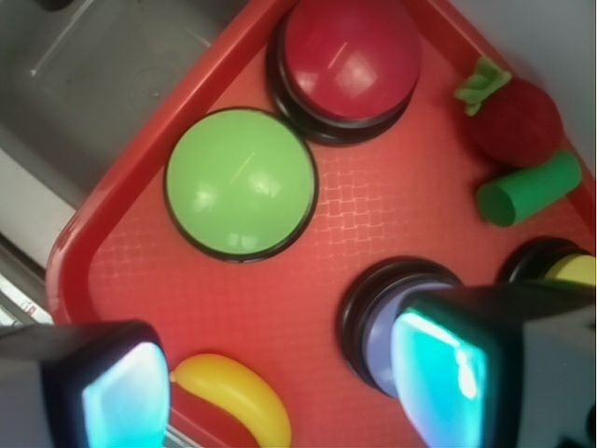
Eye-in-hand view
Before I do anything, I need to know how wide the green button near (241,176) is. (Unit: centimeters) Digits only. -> 7
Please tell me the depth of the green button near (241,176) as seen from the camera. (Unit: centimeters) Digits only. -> 14
